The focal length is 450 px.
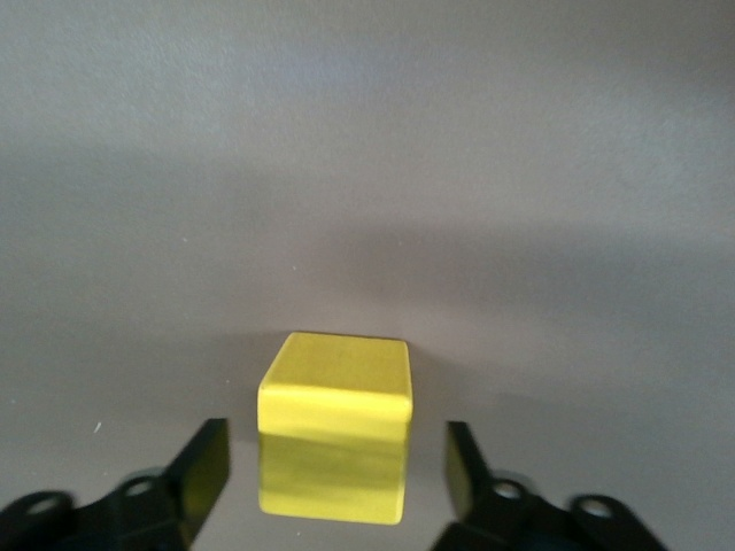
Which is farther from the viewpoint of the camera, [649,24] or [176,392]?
[176,392]

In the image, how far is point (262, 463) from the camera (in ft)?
0.49

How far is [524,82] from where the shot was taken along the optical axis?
0.16 m

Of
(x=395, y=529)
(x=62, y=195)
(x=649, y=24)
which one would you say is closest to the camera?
(x=649, y=24)

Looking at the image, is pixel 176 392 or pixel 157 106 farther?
pixel 176 392

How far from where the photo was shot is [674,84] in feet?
0.53

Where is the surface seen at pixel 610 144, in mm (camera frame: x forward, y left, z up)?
(166, -90, 50)

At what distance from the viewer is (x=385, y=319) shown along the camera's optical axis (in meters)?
0.19

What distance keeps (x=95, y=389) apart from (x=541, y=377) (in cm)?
19.9

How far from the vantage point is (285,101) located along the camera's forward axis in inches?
6.56

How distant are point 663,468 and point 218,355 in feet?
0.67

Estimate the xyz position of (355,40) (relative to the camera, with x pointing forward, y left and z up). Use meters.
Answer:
(0.161, 0.005, 0.086)

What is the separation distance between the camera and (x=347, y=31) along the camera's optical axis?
16.0cm

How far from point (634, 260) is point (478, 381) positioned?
0.08 meters

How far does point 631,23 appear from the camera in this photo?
156 millimetres

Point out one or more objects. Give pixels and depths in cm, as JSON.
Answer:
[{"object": "yellow block", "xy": [337, 425], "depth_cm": 14.5}]

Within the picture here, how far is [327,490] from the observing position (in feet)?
0.49

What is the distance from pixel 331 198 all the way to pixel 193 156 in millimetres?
56
